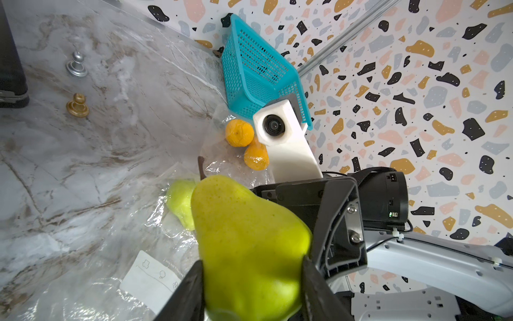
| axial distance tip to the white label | 11.4 cm. |
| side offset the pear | Left: 0.2 cm. |
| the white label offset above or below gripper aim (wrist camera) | Down: 18.1 cm. |
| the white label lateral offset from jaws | Left: 15.9 cm. |
